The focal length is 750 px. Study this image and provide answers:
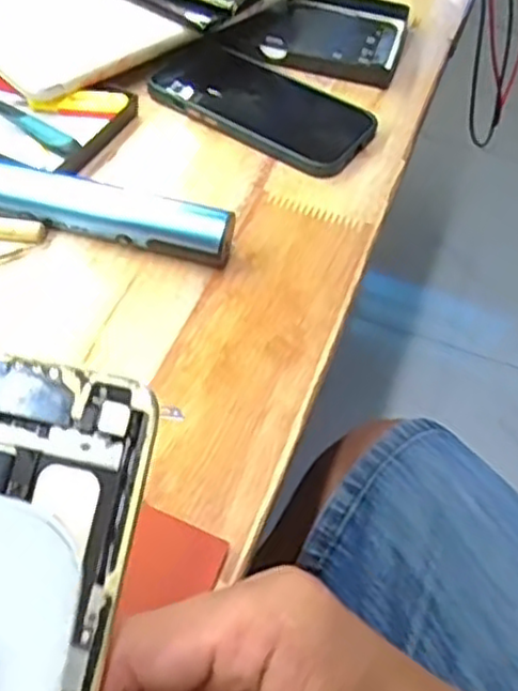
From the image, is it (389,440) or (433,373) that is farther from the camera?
(433,373)

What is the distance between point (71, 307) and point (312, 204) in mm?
156

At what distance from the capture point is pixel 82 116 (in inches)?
18.53

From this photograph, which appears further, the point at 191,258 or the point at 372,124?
the point at 372,124

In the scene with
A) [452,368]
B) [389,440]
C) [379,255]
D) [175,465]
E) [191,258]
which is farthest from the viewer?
[379,255]

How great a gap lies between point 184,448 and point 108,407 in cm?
14.6

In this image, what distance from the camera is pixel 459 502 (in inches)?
19.85

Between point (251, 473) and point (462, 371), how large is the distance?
3.341 ft

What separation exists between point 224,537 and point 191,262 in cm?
15.4

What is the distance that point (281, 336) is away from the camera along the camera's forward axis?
0.384 meters

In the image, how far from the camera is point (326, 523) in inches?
20.92

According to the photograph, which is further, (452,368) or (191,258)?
(452,368)

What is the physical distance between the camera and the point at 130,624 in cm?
19.9

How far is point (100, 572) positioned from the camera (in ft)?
0.626

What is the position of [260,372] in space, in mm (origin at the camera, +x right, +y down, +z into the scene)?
(0, 13, 369)

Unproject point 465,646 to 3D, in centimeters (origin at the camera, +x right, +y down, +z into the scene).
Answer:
(11.8, 17.3, 46.3)

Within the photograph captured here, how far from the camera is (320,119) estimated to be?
1.596ft

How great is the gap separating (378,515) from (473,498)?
0.200ft

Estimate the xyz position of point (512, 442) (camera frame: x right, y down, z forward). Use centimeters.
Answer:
(40.7, 15.4, 127.6)

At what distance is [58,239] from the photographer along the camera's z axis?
40.6 cm

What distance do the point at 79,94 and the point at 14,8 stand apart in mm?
150

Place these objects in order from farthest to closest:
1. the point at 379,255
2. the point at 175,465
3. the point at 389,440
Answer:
the point at 379,255
the point at 389,440
the point at 175,465

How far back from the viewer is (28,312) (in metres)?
0.380
